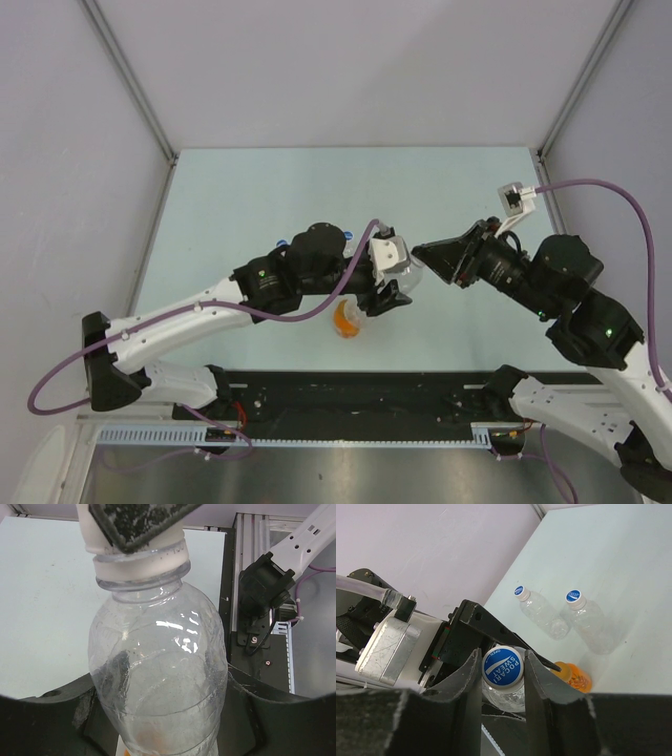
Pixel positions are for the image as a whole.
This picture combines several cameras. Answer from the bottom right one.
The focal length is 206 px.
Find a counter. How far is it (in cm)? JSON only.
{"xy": [619, 567], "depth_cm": 56.6}
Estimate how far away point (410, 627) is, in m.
0.14
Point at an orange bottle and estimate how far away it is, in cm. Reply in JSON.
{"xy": [573, 677], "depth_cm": 42.3}
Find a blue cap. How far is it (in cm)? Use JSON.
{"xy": [502, 666], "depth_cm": 13.0}
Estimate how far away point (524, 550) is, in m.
0.89
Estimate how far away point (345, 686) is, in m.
0.71
